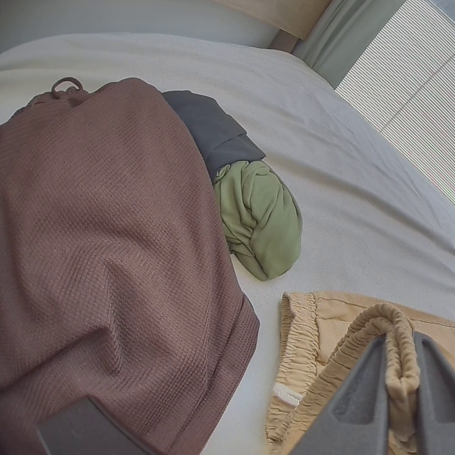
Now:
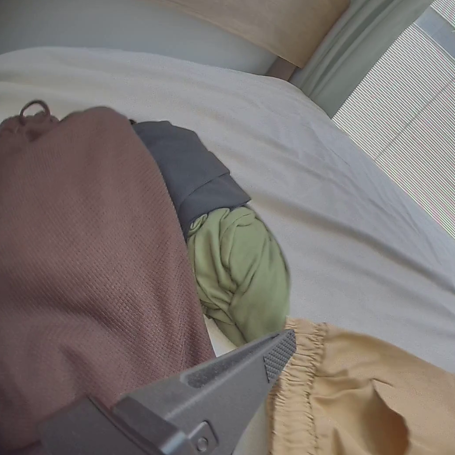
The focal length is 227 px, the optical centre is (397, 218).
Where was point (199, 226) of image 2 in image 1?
[224, 174]
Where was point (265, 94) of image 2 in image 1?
[271, 67]
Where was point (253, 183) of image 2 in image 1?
[265, 145]
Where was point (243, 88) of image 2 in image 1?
[250, 61]
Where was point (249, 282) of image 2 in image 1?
[267, 219]
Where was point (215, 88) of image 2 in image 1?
[224, 62]
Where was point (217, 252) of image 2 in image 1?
[239, 194]
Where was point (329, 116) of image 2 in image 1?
[332, 86]
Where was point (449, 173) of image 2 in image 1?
[452, 142]
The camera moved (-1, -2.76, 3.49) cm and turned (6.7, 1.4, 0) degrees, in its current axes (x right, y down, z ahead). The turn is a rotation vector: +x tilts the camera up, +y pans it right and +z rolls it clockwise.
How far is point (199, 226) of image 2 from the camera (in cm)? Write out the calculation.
Same point in image 1: (224, 174)
Lens distortion: too large to triangulate
Depth ≈ 15.2 cm
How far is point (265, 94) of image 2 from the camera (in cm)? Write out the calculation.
Same point in image 1: (271, 67)
Lens distortion: too large to triangulate
Depth ≈ 56.4 cm
